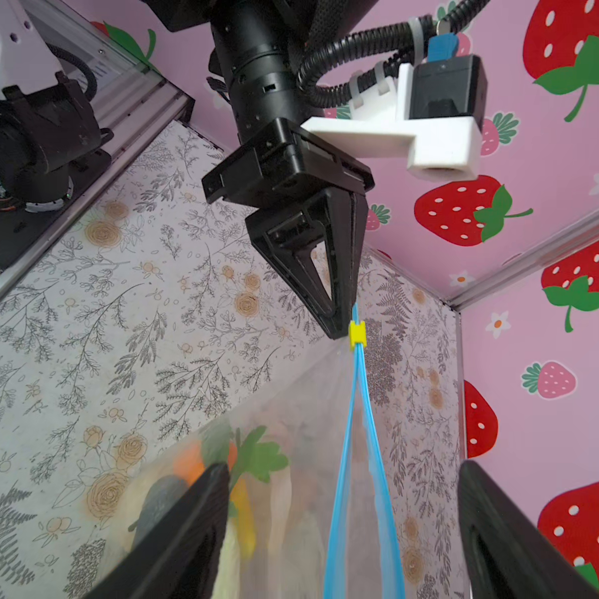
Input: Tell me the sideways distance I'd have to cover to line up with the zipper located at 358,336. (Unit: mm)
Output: The side-to-side move that centers the gripper on the zipper located at 358,336 is 10 millimetres right.
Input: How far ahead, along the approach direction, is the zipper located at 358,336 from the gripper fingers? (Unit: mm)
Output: In the gripper's forward direction, the gap from the tips to the zipper located at 358,336 measures 90 millimetres.
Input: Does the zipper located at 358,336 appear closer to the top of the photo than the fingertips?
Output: Yes.
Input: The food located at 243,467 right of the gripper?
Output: No.
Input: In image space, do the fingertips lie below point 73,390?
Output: Yes.
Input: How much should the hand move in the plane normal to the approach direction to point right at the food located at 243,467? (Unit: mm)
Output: Aligning the claw with the food located at 243,467 in the gripper frame takes 121 millimetres left and 282 millimetres down.
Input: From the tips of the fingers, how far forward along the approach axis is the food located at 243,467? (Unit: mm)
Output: Projected onto the approach axis, the distance from the fingertips to the food located at 243,467 comes to 219 millimetres.
